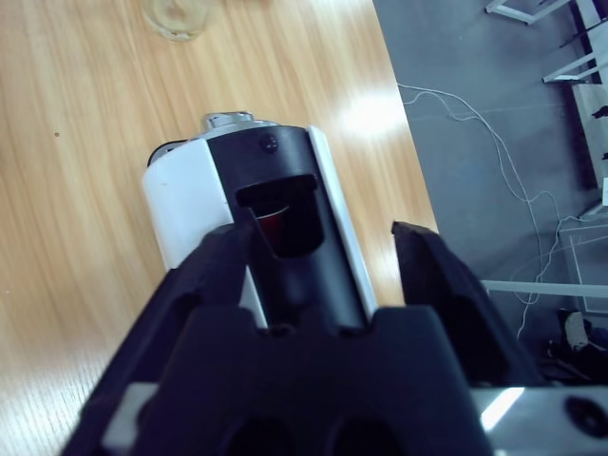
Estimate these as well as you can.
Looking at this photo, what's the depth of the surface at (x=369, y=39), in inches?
about 17.8 in
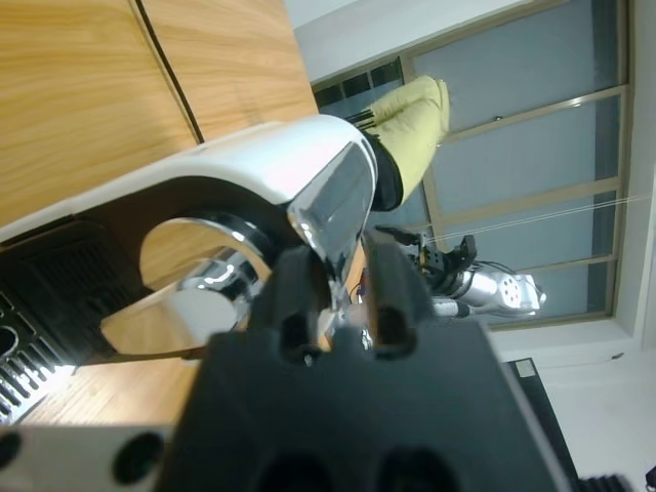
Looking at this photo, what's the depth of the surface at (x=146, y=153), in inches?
about 12.1 in
